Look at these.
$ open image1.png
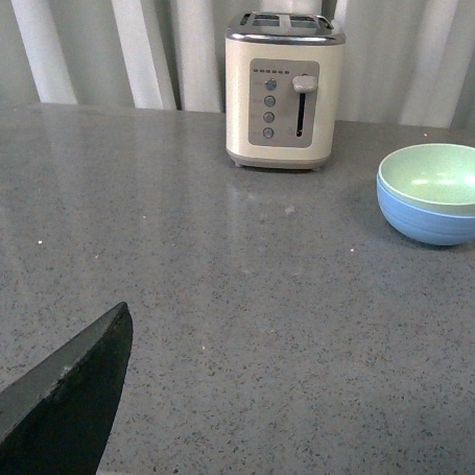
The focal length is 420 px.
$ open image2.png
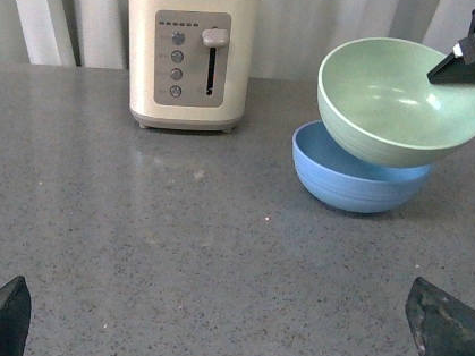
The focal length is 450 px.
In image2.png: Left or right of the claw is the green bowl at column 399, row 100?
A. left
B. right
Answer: B
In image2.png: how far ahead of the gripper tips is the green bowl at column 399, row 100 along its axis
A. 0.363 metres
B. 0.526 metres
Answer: A
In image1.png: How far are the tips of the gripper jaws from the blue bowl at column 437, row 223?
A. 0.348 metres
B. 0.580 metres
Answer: A
